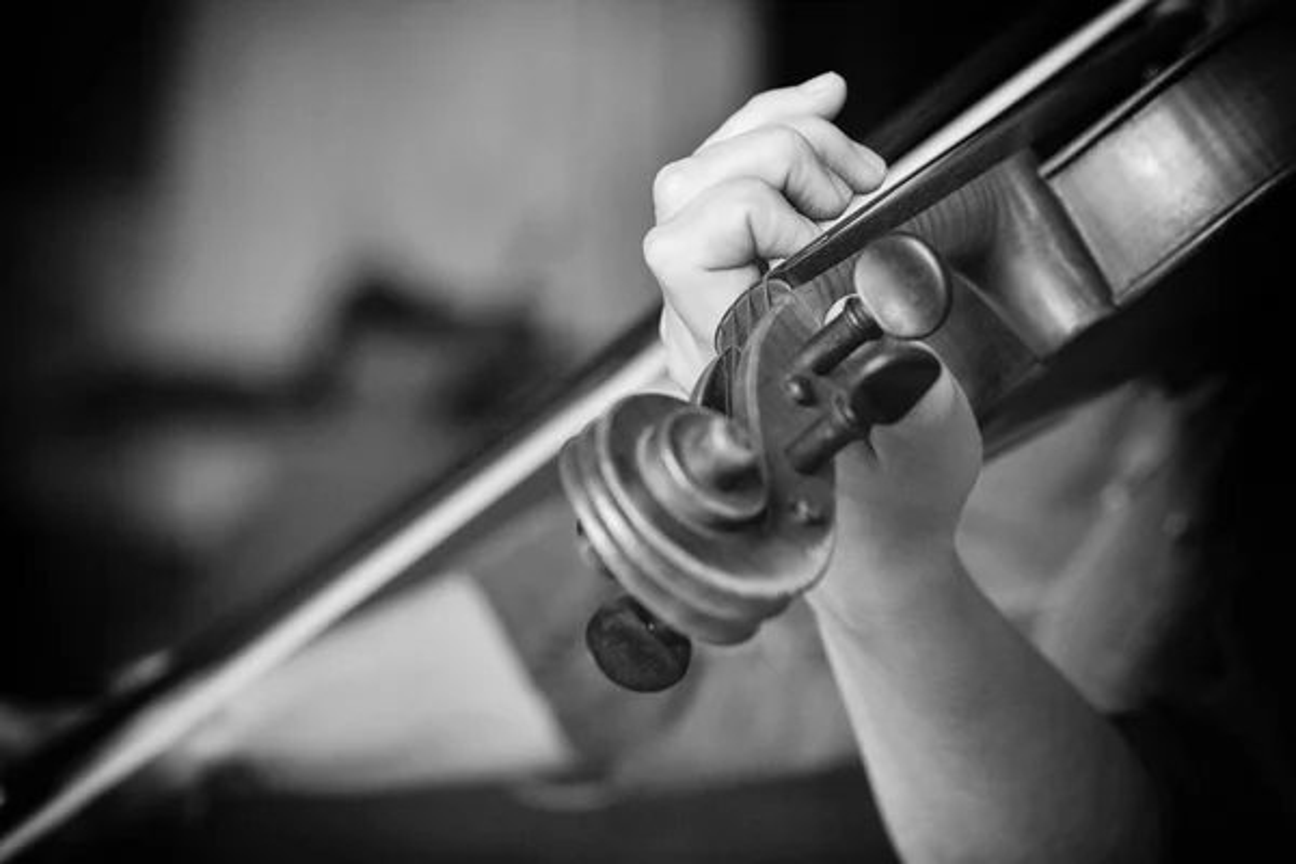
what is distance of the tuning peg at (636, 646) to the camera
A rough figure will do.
13 in.
